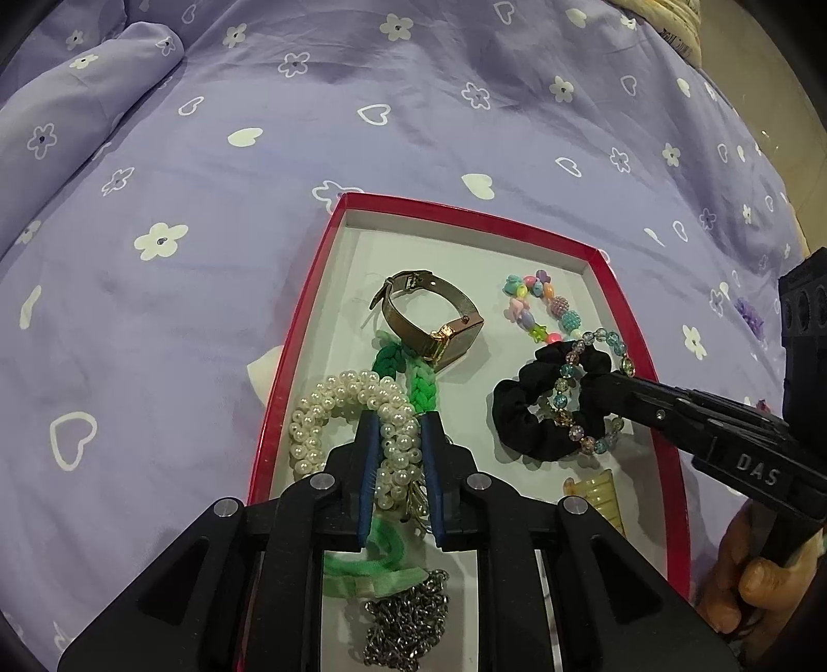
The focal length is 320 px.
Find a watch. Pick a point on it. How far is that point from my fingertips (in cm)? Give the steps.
Where the fingertips would meet: at (398, 423), depth ≈ 13.1 cm
Watch: at (446, 344), depth ≈ 15.0 cm
Ahead = object depth - fingertip depth = 15.0 - 13.1 = 1.9 cm
Right of the fingertips ≈ 2.2 cm
Down from the fingertips ≈ -3.3 cm
Distance = √(ahead² + right² + down²) = √(1.9² + 2.2² + (-3.3)²) = 4.4 cm
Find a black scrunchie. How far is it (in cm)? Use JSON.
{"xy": [541, 439], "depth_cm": 13.7}
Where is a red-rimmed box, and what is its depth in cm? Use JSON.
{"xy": [443, 225], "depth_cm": 22.2}
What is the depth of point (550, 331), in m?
0.196
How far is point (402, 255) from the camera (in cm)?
21.1
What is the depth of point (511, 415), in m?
0.142
